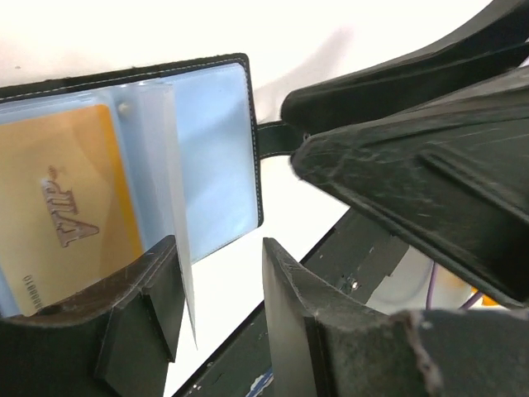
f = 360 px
1. Is the card holder seen at (x=172, y=116) positioned to the left or right of the gripper in this frame? Use a full sentence.
The card holder seen at (x=172, y=116) lies to the gripper's left.
2. Can you tell me the distance from the gripper's fingers to the gold card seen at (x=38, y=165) in inches? Use a full sentence.
The separation between the fingertips and the gold card measures 3.0 in.
3. Quick check: fingertips to the card holder seen at (x=172, y=116), along the approach axis, how far in inches? Use a full sentence.
Only counting the approach direction, the card holder seen at (x=172, y=116) is forward of the fingertip plane by 2.0 in.
